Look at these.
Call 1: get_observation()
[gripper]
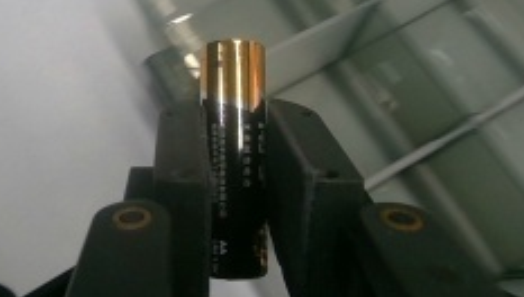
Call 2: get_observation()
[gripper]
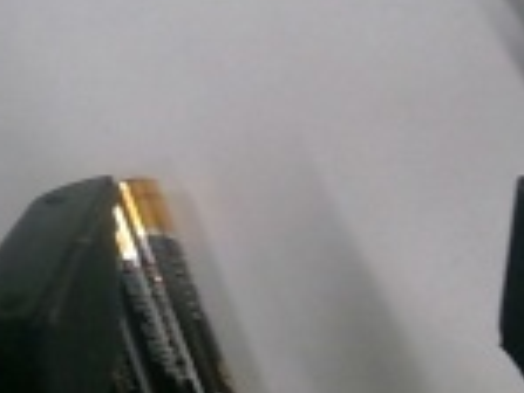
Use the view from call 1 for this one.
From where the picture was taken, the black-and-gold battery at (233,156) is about 9.3 cm away.
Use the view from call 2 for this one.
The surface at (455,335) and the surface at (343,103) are 5.3 cm apart.
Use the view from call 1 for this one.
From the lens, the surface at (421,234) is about 7.1 cm away.
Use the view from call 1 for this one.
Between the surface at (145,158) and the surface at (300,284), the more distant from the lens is the surface at (145,158).
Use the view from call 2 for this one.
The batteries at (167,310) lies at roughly 14.0 cm from the camera.
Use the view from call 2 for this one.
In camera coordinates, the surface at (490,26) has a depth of 16.8 cm.
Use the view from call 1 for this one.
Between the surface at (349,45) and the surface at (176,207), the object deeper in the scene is the surface at (349,45).
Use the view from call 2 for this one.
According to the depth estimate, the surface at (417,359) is 15.0 cm from the camera.
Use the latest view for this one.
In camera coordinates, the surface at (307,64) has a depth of 16.7 cm.
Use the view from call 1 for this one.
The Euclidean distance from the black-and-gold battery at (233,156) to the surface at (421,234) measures 3.6 cm.
